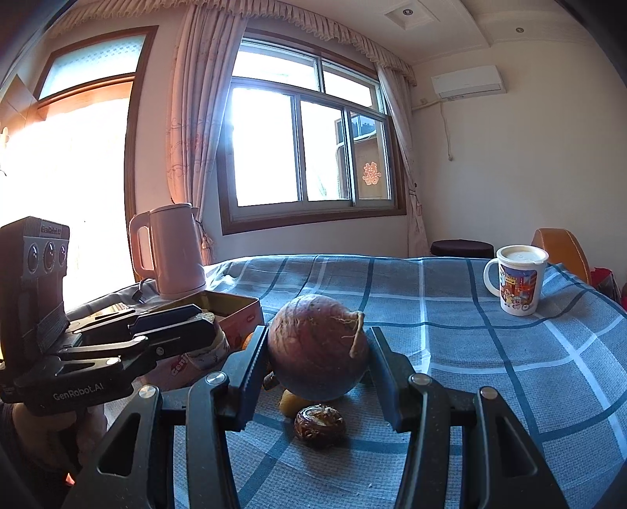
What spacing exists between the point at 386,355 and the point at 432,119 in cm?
287.6

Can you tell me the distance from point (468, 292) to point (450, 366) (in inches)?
8.83

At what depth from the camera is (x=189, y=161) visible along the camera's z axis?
1.014 metres

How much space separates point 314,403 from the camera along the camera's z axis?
0.606 ft

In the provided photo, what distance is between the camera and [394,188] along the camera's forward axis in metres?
2.263

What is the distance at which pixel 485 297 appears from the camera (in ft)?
1.183

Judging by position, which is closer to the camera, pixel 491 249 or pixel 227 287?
pixel 227 287

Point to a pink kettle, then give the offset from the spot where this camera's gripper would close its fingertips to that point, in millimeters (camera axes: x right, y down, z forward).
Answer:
(170, 251), offset (-355, -82, 378)

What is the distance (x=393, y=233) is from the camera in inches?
89.46

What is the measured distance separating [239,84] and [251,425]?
1775mm

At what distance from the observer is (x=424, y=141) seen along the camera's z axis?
2.217 metres

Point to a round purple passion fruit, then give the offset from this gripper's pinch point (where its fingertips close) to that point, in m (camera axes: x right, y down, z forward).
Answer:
(318, 352), offset (0.000, -0.004, -0.040)

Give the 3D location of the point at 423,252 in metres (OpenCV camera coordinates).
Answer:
(1.116, -0.183, 2.345)

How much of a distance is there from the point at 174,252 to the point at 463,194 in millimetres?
2520

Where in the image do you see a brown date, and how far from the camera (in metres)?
[319,422], 0.151 metres

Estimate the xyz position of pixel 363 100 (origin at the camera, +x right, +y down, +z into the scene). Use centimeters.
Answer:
(49.0, -178.1, 203.3)

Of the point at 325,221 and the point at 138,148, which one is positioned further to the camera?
the point at 325,221

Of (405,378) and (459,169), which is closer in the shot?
(405,378)

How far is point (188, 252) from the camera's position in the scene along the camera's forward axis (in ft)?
1.756

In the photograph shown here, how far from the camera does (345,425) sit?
0.155m
